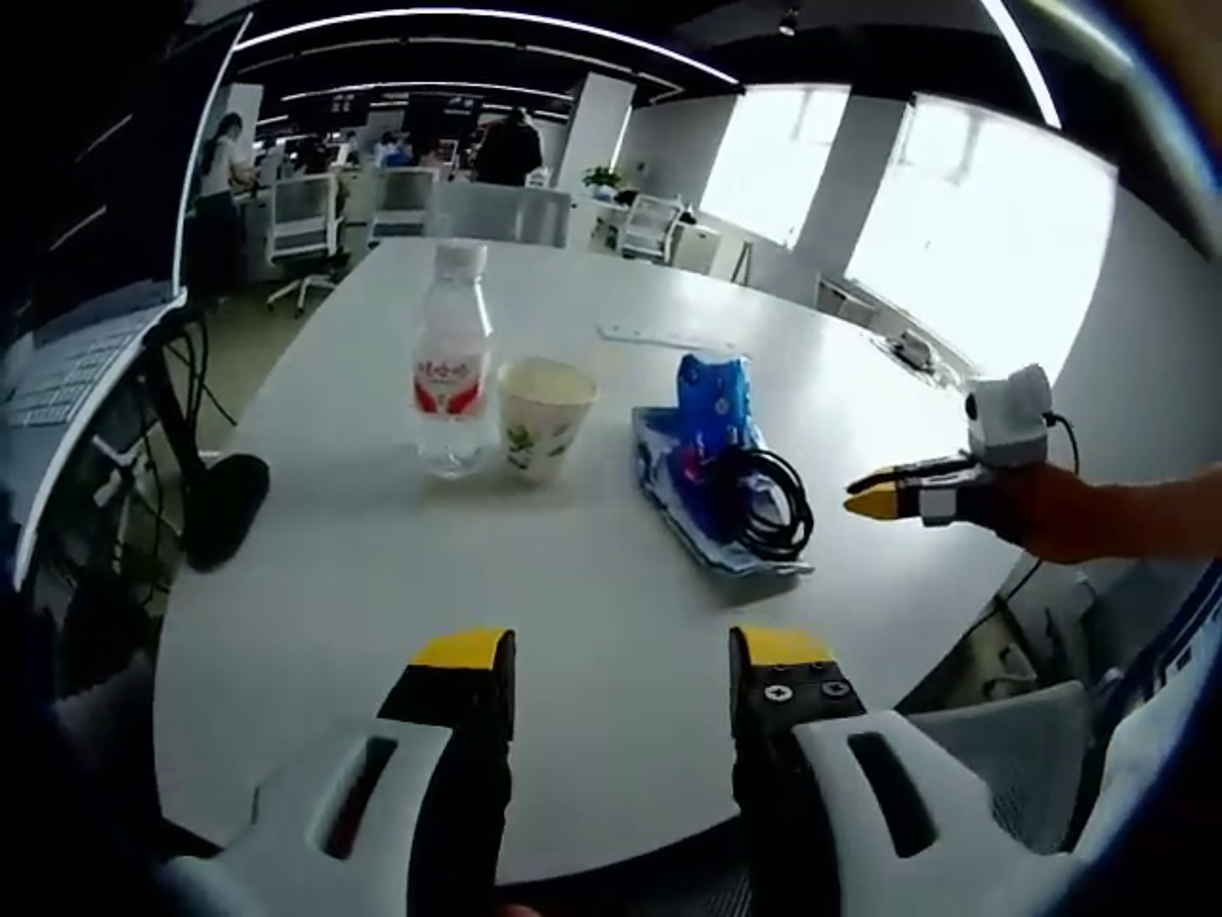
the paper cup actual length (millimeters) = 95
the bottle vs the paper cup nearer = bottle
true width of the paper cup (millimeters) = 59
